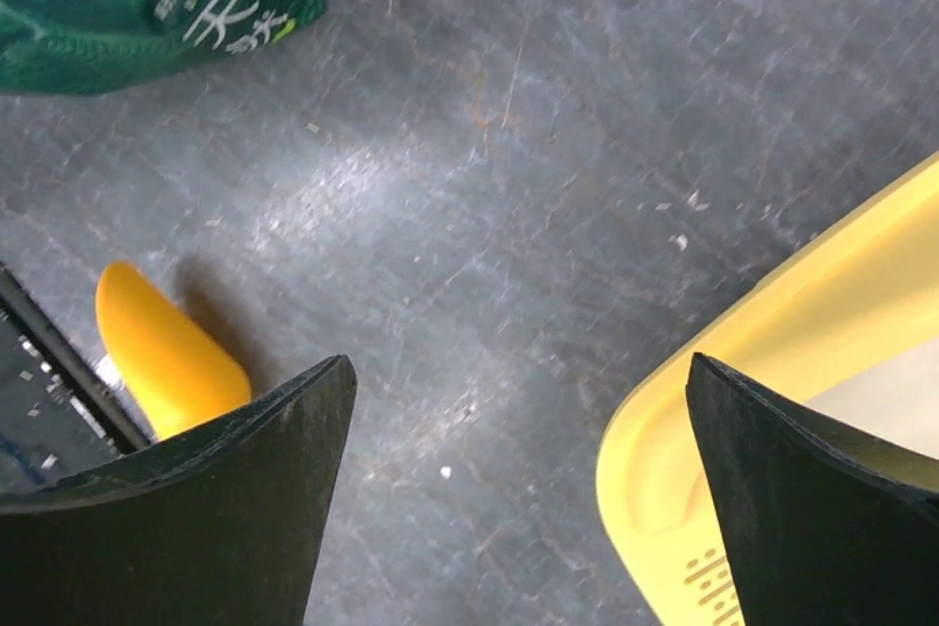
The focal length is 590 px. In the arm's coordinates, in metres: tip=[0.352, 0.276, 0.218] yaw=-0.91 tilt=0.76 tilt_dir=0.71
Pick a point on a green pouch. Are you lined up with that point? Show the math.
Green pouch: pixel (82, 34)
Spot straight below the gripper: (536, 287)
Gap right in the picture: about -0.198 m
Gap up in the picture: about 0.122 m
Picture right, in the arm's axes = (cos(yaw), sin(yaw)) = (cos(-0.91), sin(-0.91)) = (0.614, -0.790)
Picture up, in the arm's axes = (-sin(yaw), cos(yaw)) = (0.790, 0.614)
Move = gap right * picture right + gap up * picture up = -0.198 * (0.614, -0.790) + 0.122 * (0.790, 0.614) = (-0.025, 0.231) m
Target = tip + move = (0.352, 0.276) + (-0.025, 0.231) = (0.327, 0.507) m
Distance to move = sqrt((-0.025)^2 + 0.231^2) = 0.232 m
Lined up (within 0.02 m)? 0.232 >= 0.02, so no
